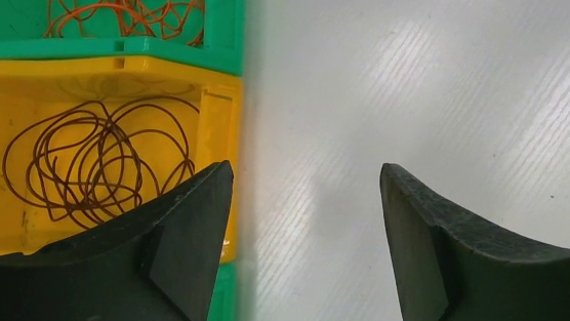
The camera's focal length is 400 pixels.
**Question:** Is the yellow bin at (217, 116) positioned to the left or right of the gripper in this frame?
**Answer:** Left.

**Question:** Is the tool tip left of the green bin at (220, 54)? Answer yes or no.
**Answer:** No.

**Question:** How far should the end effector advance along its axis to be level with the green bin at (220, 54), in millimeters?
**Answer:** 116 mm.

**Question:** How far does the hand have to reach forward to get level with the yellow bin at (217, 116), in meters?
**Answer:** 0.084 m.

